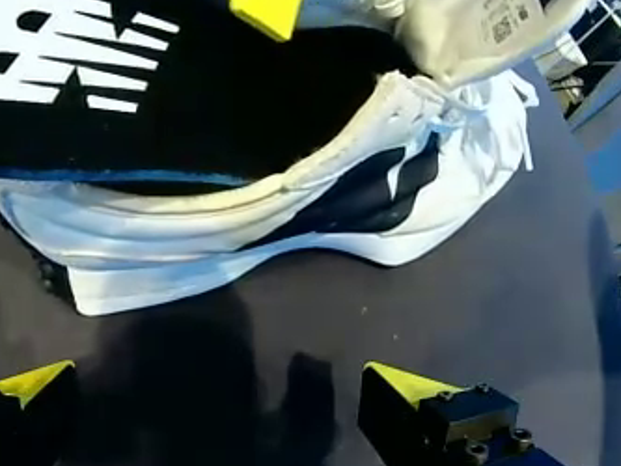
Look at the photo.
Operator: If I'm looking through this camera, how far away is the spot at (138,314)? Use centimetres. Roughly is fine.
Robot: 16 cm
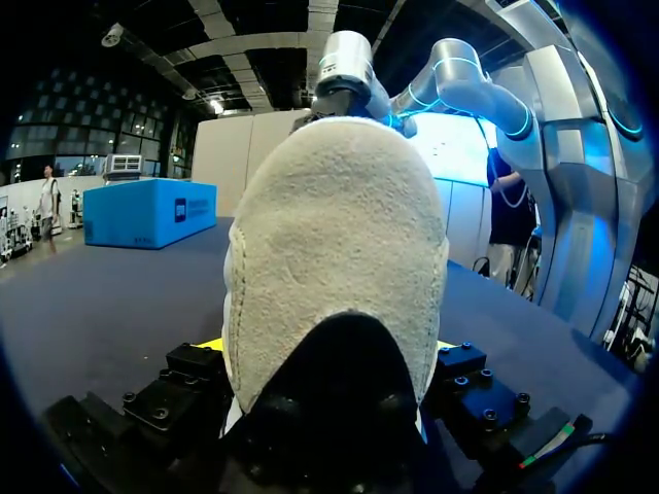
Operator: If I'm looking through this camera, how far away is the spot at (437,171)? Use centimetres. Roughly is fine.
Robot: 166 cm
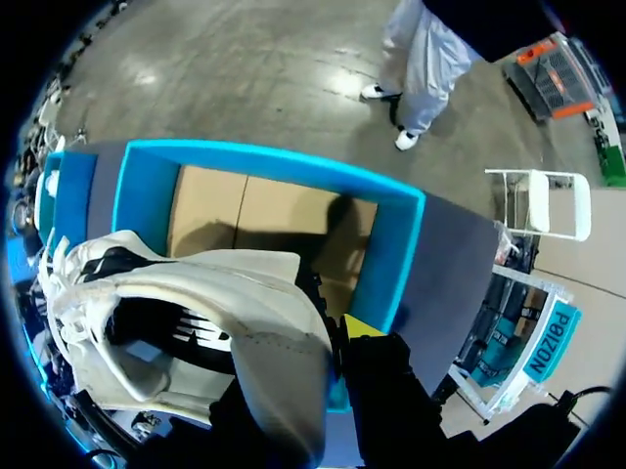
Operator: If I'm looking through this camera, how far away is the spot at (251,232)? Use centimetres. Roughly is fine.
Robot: 31 cm
